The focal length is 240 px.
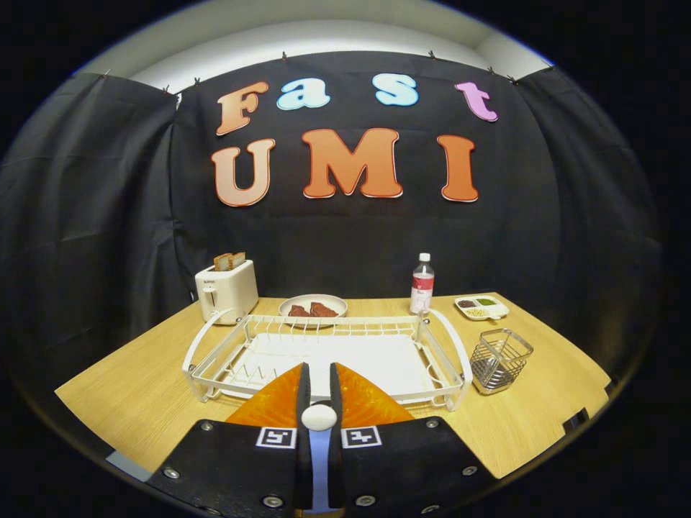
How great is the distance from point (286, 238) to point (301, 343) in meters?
0.469

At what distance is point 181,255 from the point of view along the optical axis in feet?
2.698

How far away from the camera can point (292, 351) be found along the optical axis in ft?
1.395

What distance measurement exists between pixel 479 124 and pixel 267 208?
92.8 centimetres

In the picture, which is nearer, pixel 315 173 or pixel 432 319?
pixel 432 319

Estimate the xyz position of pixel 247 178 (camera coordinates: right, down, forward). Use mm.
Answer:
(-352, -348, 776)

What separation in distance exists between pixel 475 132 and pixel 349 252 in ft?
2.442

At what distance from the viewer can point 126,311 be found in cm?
60.0

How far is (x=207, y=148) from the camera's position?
0.758 metres

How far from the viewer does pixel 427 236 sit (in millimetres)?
775

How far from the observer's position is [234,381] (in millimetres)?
308

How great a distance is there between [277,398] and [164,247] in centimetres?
98.8

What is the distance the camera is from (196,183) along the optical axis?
2.559 ft

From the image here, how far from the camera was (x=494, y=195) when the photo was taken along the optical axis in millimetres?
725

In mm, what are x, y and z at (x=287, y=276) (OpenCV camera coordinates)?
(-210, 73, 837)

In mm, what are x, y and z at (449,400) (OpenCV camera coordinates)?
(158, 226, 254)

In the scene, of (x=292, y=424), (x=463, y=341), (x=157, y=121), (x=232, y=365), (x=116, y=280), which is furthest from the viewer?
(x=157, y=121)

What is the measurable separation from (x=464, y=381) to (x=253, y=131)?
3.359 feet

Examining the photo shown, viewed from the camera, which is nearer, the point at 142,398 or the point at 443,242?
the point at 142,398

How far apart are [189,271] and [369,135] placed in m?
0.938

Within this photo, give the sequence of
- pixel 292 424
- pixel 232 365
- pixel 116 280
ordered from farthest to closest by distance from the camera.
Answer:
pixel 116 280 → pixel 232 365 → pixel 292 424

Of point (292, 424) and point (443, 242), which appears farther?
point (443, 242)

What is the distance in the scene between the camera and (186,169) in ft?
2.522
